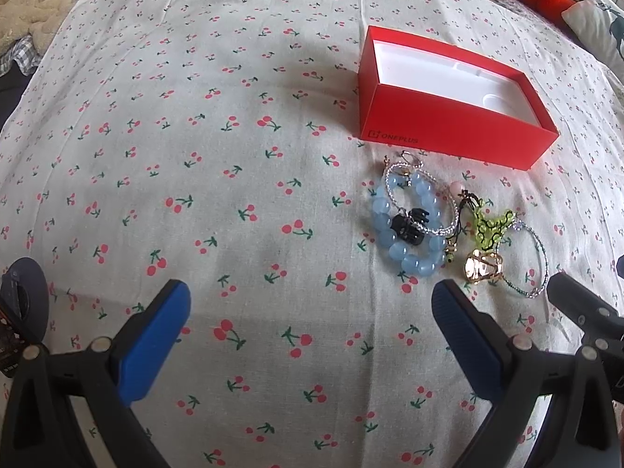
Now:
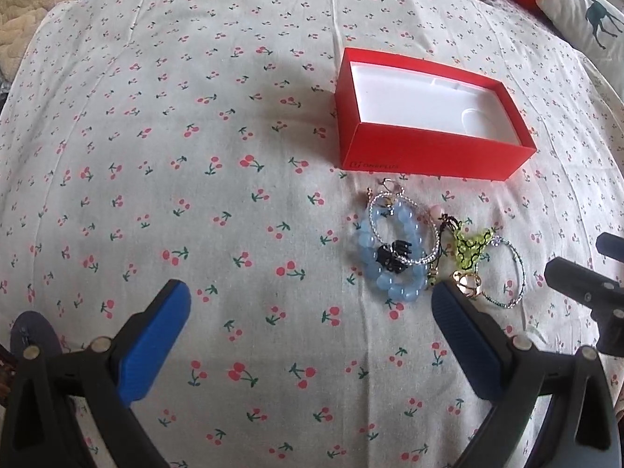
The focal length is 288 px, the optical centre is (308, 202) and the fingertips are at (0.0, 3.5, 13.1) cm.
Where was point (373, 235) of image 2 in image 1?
[389, 201]
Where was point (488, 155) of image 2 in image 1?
[510, 137]
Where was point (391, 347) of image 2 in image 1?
[400, 322]
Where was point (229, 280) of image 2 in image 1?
[230, 232]
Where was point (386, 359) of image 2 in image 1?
[395, 335]
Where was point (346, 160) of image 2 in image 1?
[365, 128]
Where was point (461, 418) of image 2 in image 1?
[475, 416]
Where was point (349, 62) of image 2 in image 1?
[372, 40]
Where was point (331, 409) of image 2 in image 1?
[325, 388]
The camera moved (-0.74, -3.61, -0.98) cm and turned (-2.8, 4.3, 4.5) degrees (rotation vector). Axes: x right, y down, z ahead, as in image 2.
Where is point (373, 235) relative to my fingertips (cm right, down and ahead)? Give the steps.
In image 1: (389, 201)
Lens distortion: small
Without the rotation = (389, 201) rotated by (2.8, -4.3, -4.5) degrees = (365, 182)
Shift in y = 182 - 235 = -53 px
Pixels from centre = 182 - 202 = -20 px
Depth = (focal length * move down - pixels from centre * move ahead) / shift = (288 * (-3.61) - (-20) * (-0.98)) / (-53) = (-1039.68 - 19.6) / (-53) = -1059.28 / (-53) = 20.0 cm
Right of the camera = (x - centre x) * depth / focal length = (373 - 308) * 20.0 / 288 = 4.5 cm
Down from the camera = (y - centre y) * depth / focal length = (235 - 202) * 20.0 / 288 = 2.3 cm
Offset = (right, down, depth) - fingertips = (4.5, 2.3, 20.0) - (0.0, 3.5, 13.1) = (4.5, -1.2, 6.9) cm
If I closed now, would that point be between the fingertips? no
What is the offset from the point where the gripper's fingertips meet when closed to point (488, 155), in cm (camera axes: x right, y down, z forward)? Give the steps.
In image 1: (510, 137)
Lens distortion: too large to triangulate
Depth ~ 20.6 cm
Right of the camera ~ 15.2 cm
Down from the camera ~ -3.9 cm
Offset = (right, down, depth) - fingertips = (15.2, -3.9, 20.6) - (0.0, 3.5, 13.1) = (15.2, -7.4, 7.5) cm
If I closed now, would that point be between the fingertips? no
